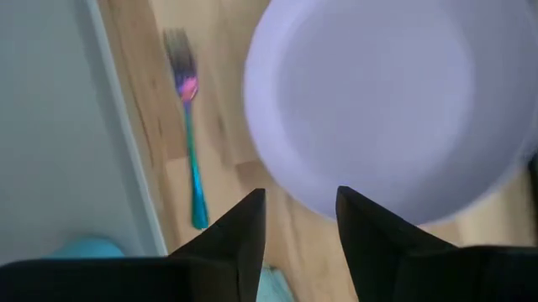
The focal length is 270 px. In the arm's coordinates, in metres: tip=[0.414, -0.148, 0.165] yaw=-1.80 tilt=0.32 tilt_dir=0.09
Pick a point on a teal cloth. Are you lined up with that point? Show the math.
Teal cloth: at (273, 288)
Where the gripper would land: (302, 160)
Gap right in the image ≈ -0.029 m
Gap up in the image ≈ -0.134 m
Image right, in the arm's axes = (cos(yaw), sin(yaw)) = (cos(-1.80), sin(-1.80)) = (-0.227, -0.974)
Image up, in the arm's axes = (-sin(yaw), cos(yaw)) = (0.974, -0.227)
Move = gap right × image right + gap up × image up = -0.029 × (-0.227, -0.974) + (-0.134) × (0.974, -0.227) = (-0.124, 0.059) m
New position = tip + move = (0.414, -0.148) + (-0.124, 0.059) = (0.290, -0.089) m
Distance to move = √((-0.124)² + 0.059²) = 0.137 m
Lined up (within 0.02 m)? 0.137 ≥ 0.02, so no
